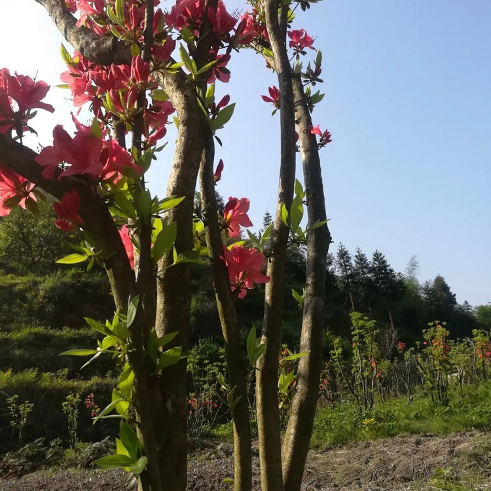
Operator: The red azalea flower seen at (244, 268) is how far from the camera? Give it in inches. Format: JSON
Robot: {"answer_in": 29.9}
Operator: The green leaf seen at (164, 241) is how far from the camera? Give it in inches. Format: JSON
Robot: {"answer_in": 24.1}
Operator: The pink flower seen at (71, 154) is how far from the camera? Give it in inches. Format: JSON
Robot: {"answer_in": 23.6}
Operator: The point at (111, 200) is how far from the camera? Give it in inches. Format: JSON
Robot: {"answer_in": 24.7}
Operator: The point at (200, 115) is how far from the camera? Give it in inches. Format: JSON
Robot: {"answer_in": 29.1}
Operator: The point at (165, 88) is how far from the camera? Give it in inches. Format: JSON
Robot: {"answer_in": 30.7}
